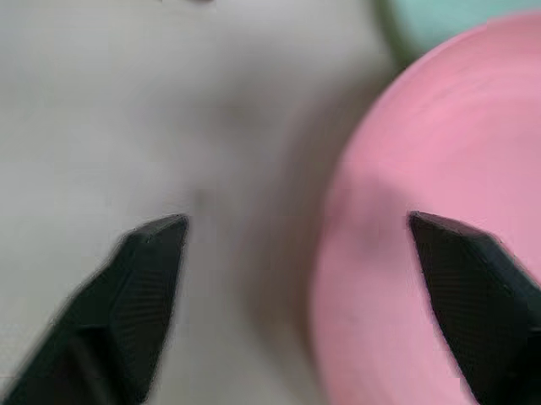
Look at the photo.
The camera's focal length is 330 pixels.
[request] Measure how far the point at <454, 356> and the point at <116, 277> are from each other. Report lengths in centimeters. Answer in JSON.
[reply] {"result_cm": 7.7}
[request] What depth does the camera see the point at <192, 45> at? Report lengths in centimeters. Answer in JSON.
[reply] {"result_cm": 14.0}
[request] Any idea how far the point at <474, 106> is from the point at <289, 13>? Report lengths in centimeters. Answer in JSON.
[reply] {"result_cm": 9.1}
